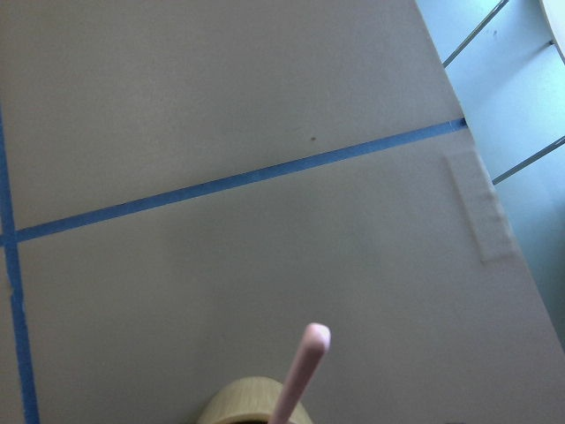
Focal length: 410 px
From the lens, the point at (141, 250) is about 326 mm away.
The estimated depth of the point at (410, 272) from the camera is 334 mm.
In this image, the depth of the point at (172, 164) is roughly 345 mm.
The distance between the lens and the point at (282, 243) is 334 mm.
Along the camera's viewing axis, the point at (286, 408) is 209 mm out.
From where the picture was taken, the point at (51, 161) is about 340 mm away.
The point at (458, 206) is at a depth of 350 mm.
From the point at (51, 161) to the point at (141, 250) it is 109 mm.
